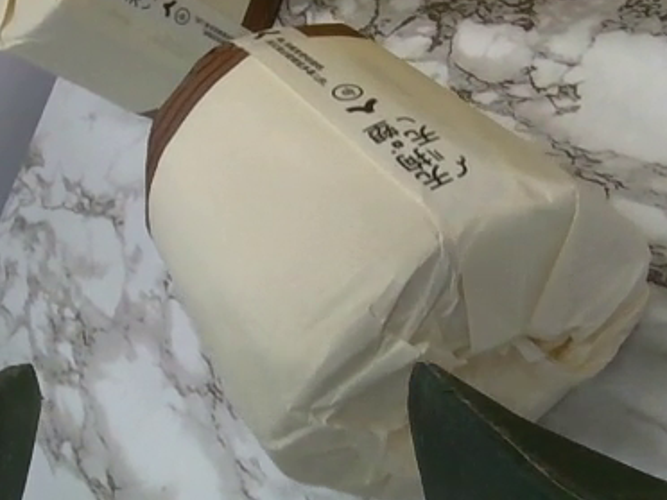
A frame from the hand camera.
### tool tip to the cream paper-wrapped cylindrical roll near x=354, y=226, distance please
Roughly 4.6 centimeters.

